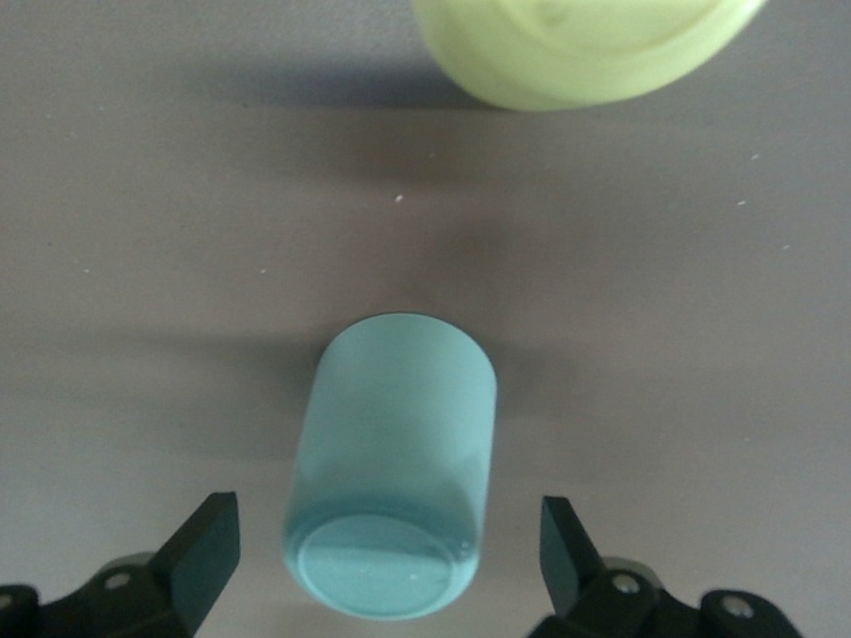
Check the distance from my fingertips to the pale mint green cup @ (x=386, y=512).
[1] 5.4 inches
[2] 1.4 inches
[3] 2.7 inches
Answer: [2]
